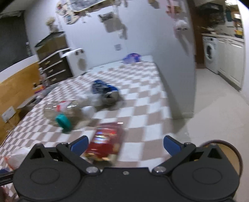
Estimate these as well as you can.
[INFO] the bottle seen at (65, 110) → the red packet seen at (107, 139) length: 0.167 meters
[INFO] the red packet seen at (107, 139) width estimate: 0.057 meters
